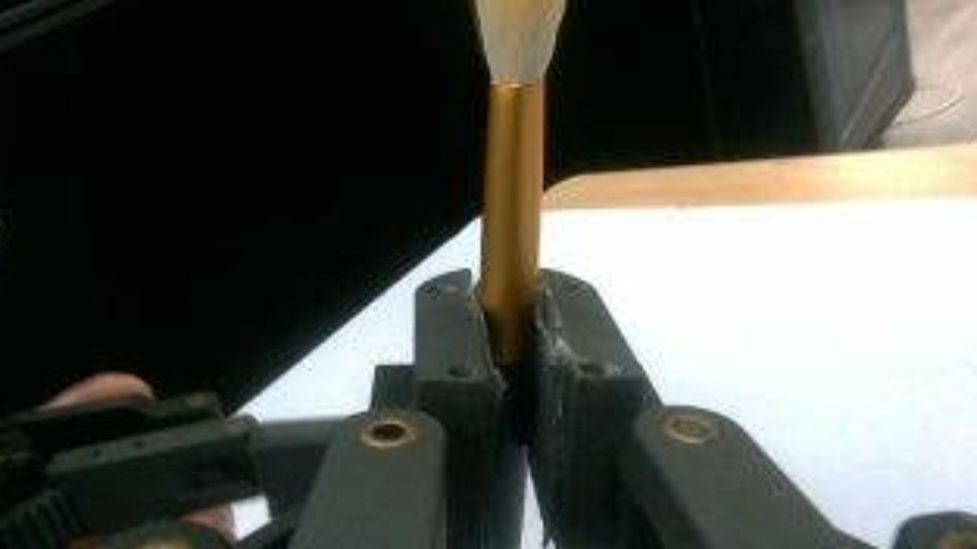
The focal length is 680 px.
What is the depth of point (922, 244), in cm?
31.1
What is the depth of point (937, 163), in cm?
39.3
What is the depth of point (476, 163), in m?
1.43
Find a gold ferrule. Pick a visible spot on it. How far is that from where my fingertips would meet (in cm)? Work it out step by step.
Where the fingertips would meet: at (505, 401), depth ≈ 11.2 cm
Gold ferrule: at (513, 145), depth ≈ 9.9 cm
Forward = object depth − fingertip depth = 9.9 − 11.2 = -1.3 cm
Right of the fingertips ≈ 0.0 cm
Down from the fingertips ≈ -3.8 cm
Total distance = √(forward² + right² + down²) = √((-1.3)² + 0.0² + (-3.8)²) = 4.0 cm
